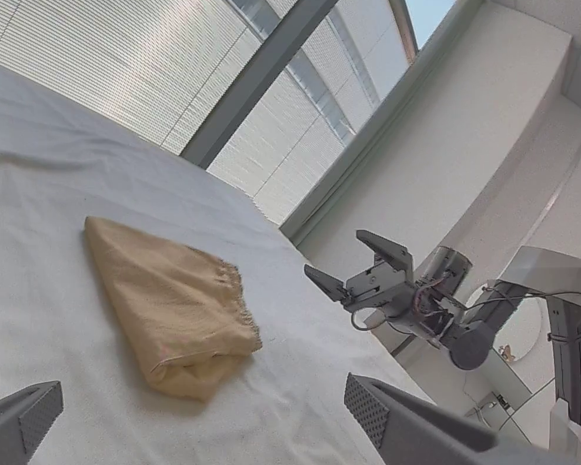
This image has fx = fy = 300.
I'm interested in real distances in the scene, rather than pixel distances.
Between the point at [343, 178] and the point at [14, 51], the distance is 204.6 centimeters.
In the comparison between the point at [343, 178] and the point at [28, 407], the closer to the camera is the point at [28, 407].
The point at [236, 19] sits 119.9 centimeters from the camera.
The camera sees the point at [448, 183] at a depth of 206.0 centimeters.
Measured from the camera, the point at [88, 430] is 17.3 centimeters away.
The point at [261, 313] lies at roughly 59.3 centimeters from the camera.
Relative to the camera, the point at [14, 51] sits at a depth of 63.5 centimeters.
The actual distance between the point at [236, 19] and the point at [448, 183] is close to 167.3 centimeters.
